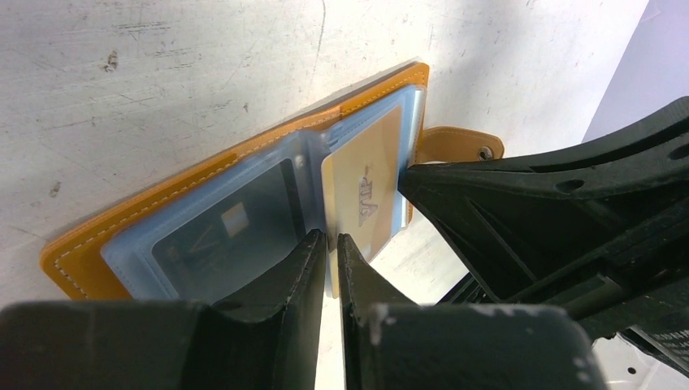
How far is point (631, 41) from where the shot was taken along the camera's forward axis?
50.1 cm

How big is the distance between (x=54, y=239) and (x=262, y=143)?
6.3 centimetres

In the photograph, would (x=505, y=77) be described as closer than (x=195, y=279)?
No

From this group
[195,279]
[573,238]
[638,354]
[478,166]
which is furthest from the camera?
[638,354]

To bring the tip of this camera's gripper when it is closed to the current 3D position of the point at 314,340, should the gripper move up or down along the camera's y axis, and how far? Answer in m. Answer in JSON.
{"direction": "down", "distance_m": 0.031}

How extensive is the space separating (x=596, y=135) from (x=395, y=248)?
20.85 inches

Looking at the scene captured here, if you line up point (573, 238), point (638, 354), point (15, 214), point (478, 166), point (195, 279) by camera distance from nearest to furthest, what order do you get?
point (15, 214) → point (195, 279) → point (573, 238) → point (478, 166) → point (638, 354)

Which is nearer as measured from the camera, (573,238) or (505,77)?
(573,238)

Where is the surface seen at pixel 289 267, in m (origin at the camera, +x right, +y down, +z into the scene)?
(-0.015, 0.019, 0.100)

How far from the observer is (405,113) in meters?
0.163

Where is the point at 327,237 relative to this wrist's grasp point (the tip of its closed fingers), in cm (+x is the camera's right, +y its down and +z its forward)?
(-0.1, 0.0, 0.2)

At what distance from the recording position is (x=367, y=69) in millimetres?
143

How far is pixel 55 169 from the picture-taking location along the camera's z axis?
8.3 centimetres

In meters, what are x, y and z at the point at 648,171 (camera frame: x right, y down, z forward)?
(0.101, -0.009, 0.115)

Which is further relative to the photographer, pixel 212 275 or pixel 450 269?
pixel 450 269

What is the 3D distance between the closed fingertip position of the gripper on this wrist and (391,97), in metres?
0.066

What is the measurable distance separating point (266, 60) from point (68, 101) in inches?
2.11

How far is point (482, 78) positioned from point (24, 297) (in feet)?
0.775

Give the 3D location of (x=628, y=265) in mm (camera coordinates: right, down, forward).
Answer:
(104, 24, 127)

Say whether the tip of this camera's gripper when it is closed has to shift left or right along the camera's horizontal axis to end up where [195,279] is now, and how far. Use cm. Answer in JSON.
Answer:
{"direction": "left", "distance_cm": 4.3}

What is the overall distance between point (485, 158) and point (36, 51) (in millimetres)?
182

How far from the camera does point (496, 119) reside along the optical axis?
0.266m

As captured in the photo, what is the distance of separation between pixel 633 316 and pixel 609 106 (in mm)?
565

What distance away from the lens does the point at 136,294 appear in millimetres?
101

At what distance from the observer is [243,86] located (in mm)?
108

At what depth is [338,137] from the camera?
134 millimetres

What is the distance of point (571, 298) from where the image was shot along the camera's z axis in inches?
5.38
